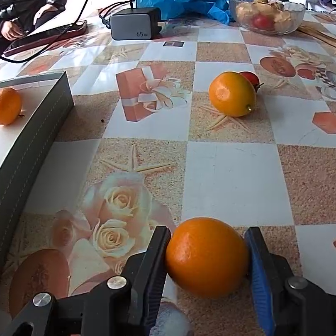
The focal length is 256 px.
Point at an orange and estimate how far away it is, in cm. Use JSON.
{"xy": [207, 256], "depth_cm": 9.1}
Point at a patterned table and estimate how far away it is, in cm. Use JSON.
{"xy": [234, 175], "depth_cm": 15.9}
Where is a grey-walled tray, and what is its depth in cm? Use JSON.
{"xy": [18, 162], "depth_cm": 12.7}
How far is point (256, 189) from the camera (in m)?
0.152
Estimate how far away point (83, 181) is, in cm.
15.0
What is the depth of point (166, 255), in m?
0.098
